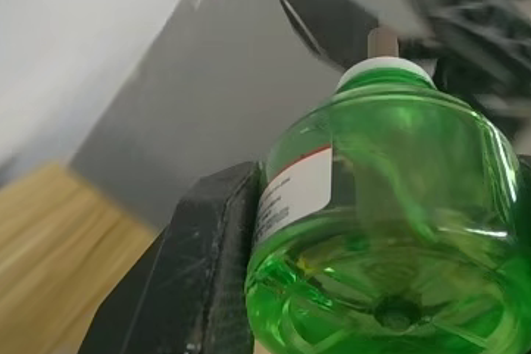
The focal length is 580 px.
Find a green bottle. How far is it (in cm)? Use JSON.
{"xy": [394, 276], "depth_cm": 7.8}
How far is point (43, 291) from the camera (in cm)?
41.5
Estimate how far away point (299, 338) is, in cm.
8.8
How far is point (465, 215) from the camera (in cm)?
7.4
